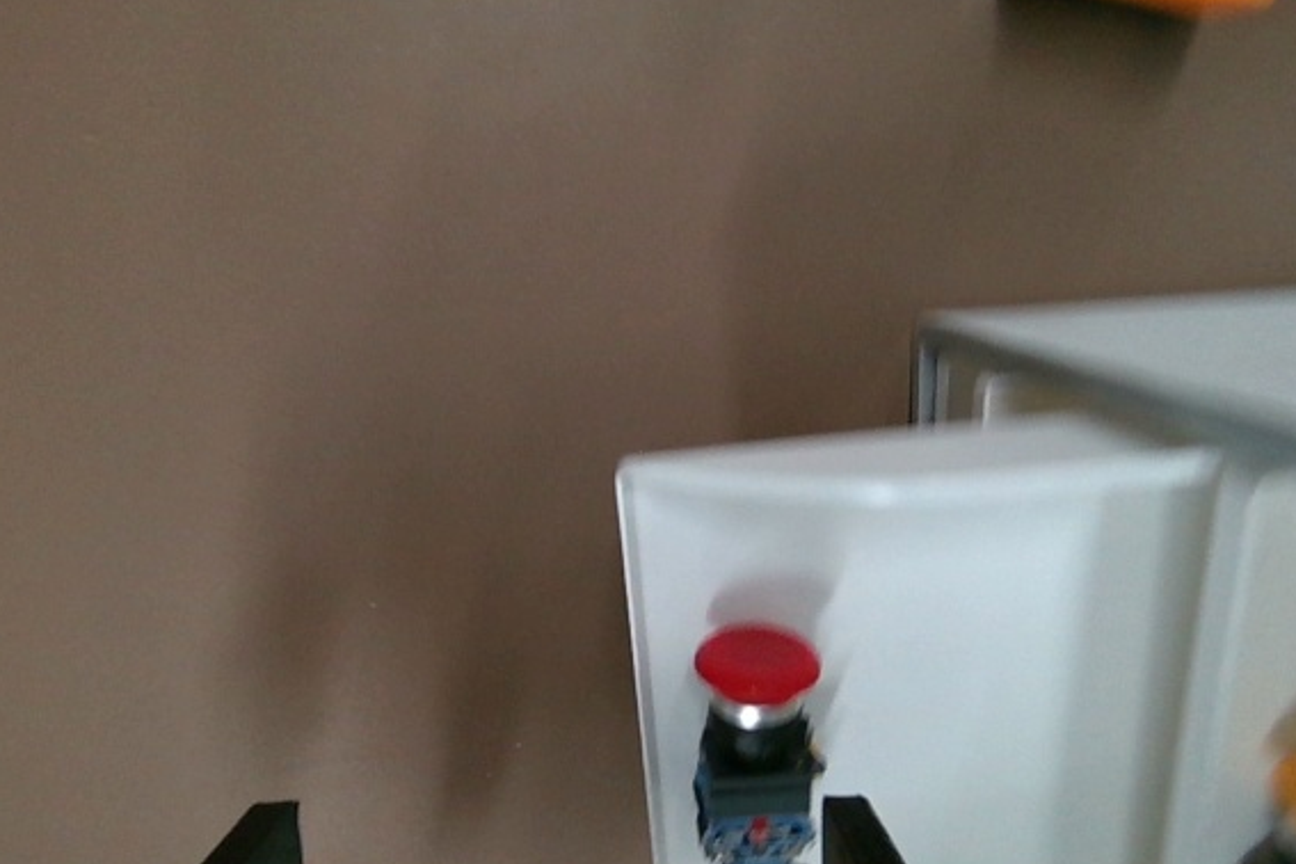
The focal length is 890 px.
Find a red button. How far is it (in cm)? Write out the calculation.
Location: (755, 664)
Edges: (696, 665), (819, 665)
Size in the image = 819 - 696 = 123 px
True size ≈ 3.4 cm
Depth = focal length * true size / size in the image = 890 * 3.4 / 123 = 24.6 cm
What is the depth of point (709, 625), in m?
0.261
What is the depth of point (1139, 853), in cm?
27.9
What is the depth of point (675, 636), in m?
0.264
